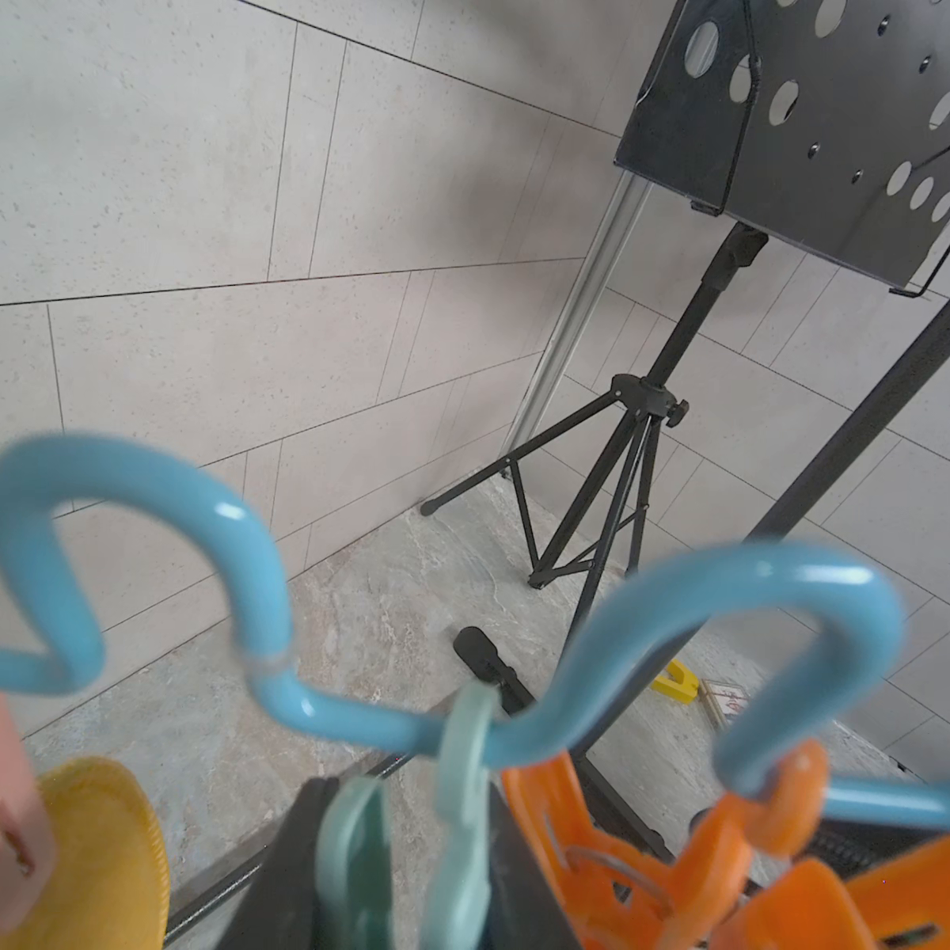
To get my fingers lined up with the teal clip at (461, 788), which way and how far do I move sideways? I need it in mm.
right 8

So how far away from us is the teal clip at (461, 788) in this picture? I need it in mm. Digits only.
77

